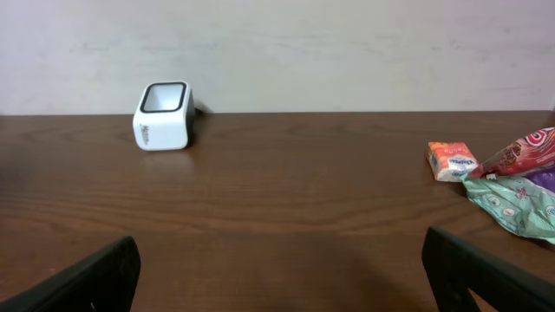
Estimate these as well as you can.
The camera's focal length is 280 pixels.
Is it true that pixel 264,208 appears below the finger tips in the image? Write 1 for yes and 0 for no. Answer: 0.
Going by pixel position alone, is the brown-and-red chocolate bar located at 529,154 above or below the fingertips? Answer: The brown-and-red chocolate bar located at 529,154 appears above the fingertips in the shot.
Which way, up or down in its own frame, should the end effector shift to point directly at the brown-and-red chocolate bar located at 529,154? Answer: In gripper coordinates, the vertical direction toward the brown-and-red chocolate bar located at 529,154 is down.
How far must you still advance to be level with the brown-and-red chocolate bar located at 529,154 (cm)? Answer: The gripper's remaining advance to be level with the brown-and-red chocolate bar located at 529,154 is 21.6 centimeters.
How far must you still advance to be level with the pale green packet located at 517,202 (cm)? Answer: The gripper's remaining advance to be level with the pale green packet located at 517,202 is 19.4 centimeters.
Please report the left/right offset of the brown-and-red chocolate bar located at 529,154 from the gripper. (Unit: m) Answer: The arm's lateral step to align the jaws with the brown-and-red chocolate bar located at 529,154 is 0.285 meters right.
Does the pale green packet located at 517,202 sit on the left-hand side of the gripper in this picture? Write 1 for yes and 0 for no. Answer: 0
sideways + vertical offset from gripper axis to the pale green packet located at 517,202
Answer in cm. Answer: To line the gripper up with the pale green packet located at 517,202 in its own frame, it should move 27.2 centimeters right and 10.8 centimeters down.
